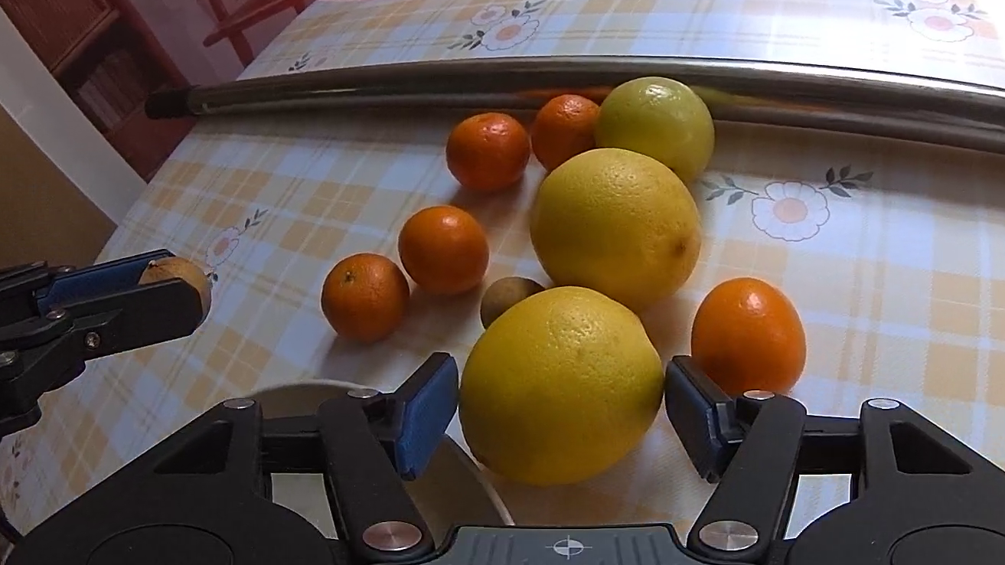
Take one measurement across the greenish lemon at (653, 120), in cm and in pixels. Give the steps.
Real span: about 4.6 cm
Edges: (604, 100), (714, 146)
Span in the image = sqrt((714 - 604)^2 + (146 - 100)^2) = 119 px
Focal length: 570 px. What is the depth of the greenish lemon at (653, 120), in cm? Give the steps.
Distance = focal length * real span / span in the image = 570 * 4.6 / 119 = 22.0 cm
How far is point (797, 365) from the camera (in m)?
0.154
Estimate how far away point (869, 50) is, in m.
0.252
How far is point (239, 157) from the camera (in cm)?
37.4
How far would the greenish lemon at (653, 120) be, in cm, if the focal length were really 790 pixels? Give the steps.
Distance = focal length * real span / span in the image = 790 * 4.6 / 119 = 30.5 cm
